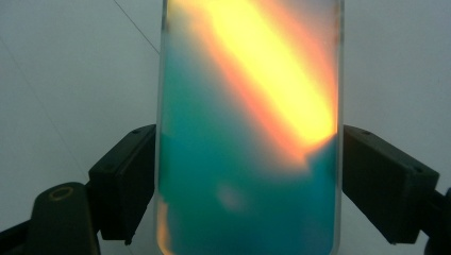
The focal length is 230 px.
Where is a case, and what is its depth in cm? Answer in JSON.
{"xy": [250, 122], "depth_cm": 8.0}
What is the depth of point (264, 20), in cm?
8.2
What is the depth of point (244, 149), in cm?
8.0
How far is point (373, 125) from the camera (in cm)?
14.7
